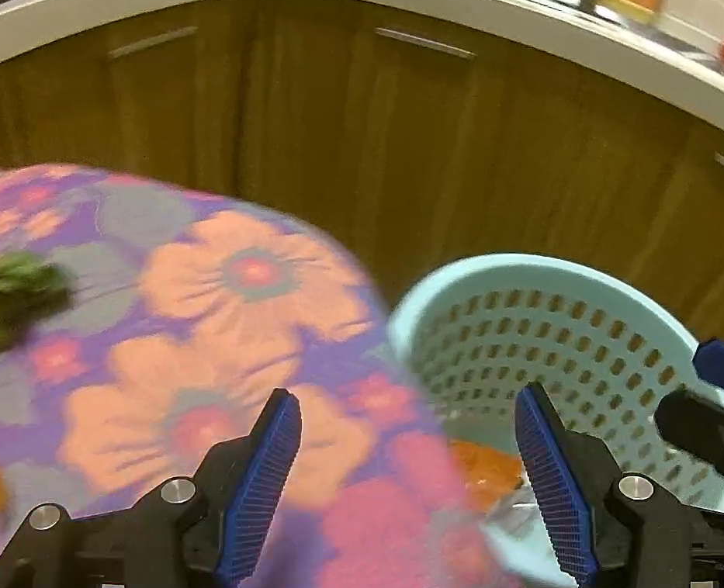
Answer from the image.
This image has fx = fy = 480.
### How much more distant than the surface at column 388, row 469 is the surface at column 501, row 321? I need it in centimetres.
roughly 22.6 cm

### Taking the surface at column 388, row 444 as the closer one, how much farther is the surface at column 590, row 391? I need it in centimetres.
roughly 22.7 cm

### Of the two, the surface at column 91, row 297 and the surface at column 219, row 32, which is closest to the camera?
the surface at column 91, row 297

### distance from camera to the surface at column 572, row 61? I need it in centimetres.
roughly 51.3 cm

